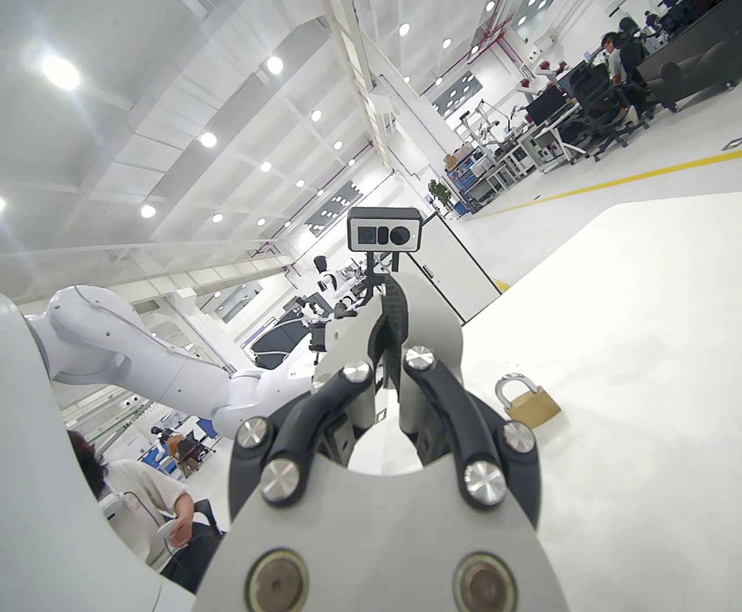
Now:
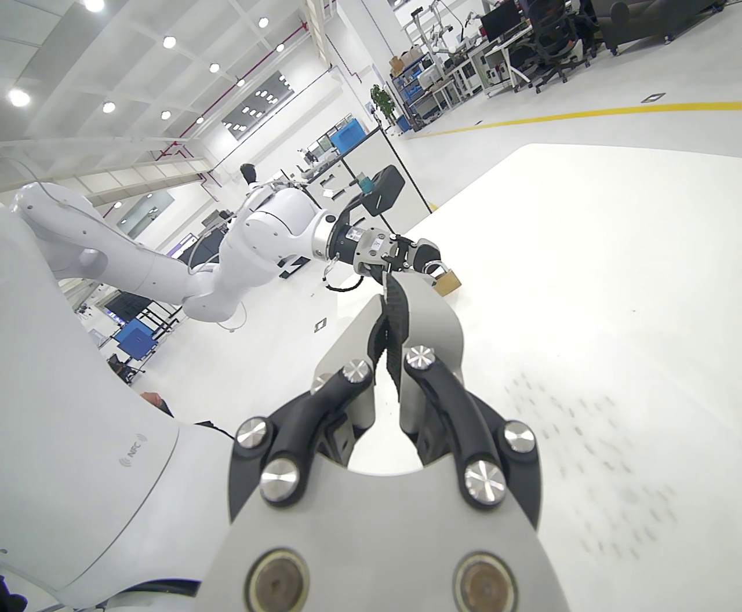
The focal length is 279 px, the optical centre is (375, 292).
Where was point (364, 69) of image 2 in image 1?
[422, 169]
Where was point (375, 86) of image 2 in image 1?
[432, 180]
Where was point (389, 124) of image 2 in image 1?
[447, 210]
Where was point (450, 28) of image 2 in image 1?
[496, 122]
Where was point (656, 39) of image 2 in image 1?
[717, 87]
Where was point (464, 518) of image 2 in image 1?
on the gripper
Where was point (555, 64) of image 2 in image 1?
[610, 132]
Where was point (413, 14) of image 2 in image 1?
[461, 118]
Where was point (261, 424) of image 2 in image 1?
on the gripper
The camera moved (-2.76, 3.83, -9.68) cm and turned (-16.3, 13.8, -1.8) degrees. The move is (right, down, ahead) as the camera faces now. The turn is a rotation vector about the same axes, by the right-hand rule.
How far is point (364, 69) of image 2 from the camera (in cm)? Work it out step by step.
In image 1: (422, 169)
Lens distortion: too large to triangulate
Estimated depth ≈ 590.2 cm
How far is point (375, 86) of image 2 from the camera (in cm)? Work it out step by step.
In image 1: (432, 180)
Lens distortion: too large to triangulate
Estimated depth ≈ 583.7 cm
